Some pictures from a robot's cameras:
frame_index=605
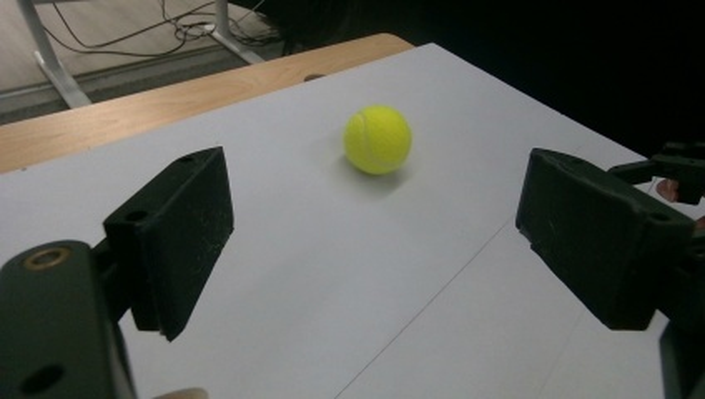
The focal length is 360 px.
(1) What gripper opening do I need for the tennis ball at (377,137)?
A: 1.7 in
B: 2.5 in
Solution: B
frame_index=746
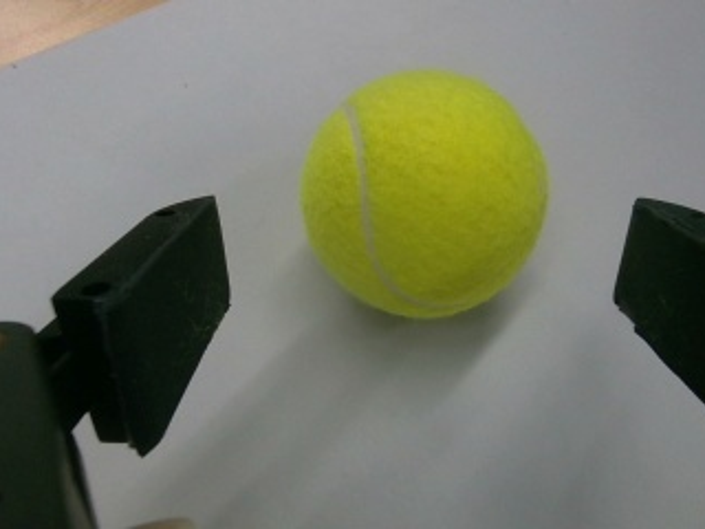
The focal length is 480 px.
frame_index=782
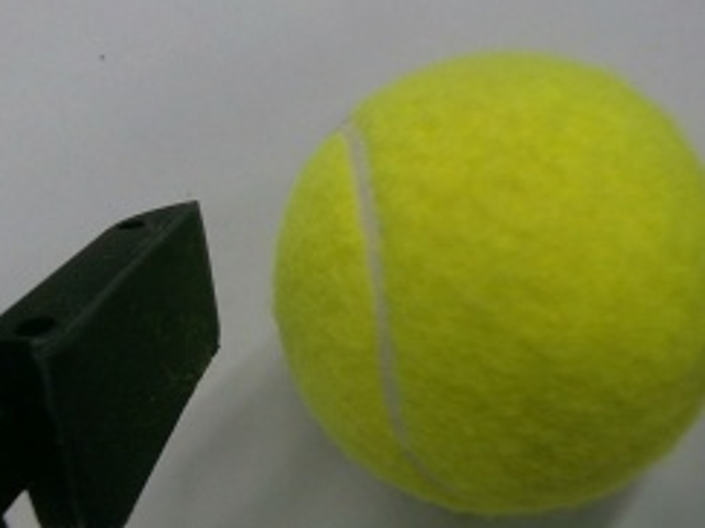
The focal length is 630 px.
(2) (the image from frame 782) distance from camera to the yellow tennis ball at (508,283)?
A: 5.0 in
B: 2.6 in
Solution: B
